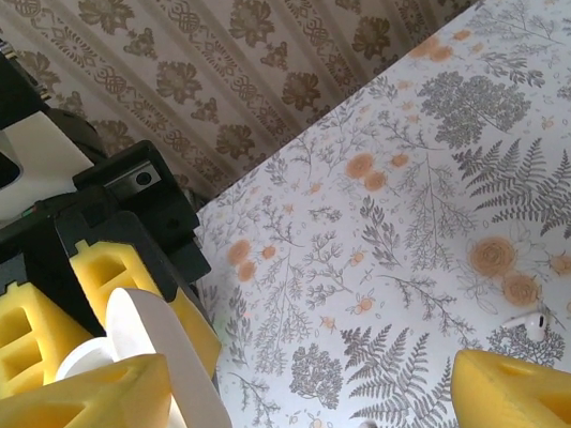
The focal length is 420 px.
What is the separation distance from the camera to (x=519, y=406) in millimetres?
65

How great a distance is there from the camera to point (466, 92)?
0.504 metres

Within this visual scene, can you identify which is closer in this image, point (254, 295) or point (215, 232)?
point (254, 295)

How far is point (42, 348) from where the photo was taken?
129 millimetres

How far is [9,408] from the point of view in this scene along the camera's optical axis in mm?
70

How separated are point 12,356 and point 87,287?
1.09 inches

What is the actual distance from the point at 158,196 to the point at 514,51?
19.63 inches

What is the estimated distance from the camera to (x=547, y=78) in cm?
44.6

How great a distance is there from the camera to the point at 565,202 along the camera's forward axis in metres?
0.361

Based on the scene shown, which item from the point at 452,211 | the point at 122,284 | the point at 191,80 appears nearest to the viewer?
the point at 122,284

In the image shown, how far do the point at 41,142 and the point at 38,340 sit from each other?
0.220 ft

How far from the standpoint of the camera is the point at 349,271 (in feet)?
1.506

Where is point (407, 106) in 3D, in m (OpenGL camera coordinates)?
(0.164, 0.144, -0.552)

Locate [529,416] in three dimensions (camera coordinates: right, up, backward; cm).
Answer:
(3.8, -3.1, -6.2)

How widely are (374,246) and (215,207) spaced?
0.310 meters

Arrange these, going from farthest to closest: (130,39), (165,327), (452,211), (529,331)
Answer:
(130,39), (452,211), (529,331), (165,327)

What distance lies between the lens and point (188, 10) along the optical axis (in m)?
0.580

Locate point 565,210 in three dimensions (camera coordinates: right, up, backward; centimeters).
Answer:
(25.0, 0.3, -35.8)

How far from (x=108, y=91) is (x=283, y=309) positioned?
411 mm

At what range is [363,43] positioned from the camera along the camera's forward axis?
66.8 centimetres

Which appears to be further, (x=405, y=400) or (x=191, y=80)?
(x=191, y=80)

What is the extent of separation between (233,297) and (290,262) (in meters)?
0.091

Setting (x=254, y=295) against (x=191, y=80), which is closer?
(x=254, y=295)
